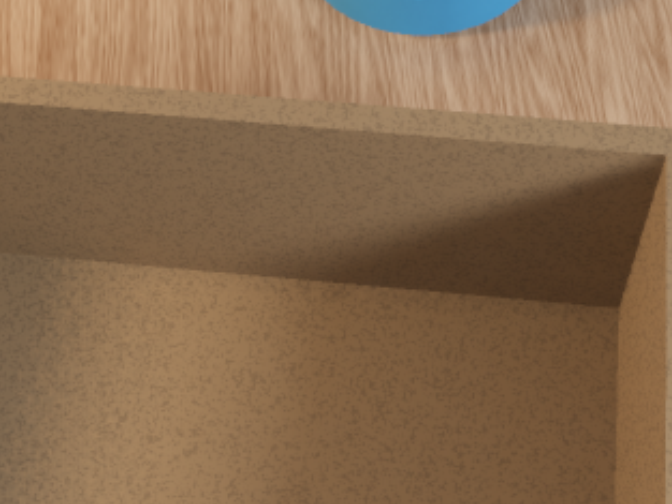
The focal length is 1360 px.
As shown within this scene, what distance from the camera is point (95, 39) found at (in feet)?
2.161

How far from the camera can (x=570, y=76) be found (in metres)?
0.637

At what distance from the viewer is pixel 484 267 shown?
556 mm

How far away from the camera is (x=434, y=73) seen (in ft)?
2.102
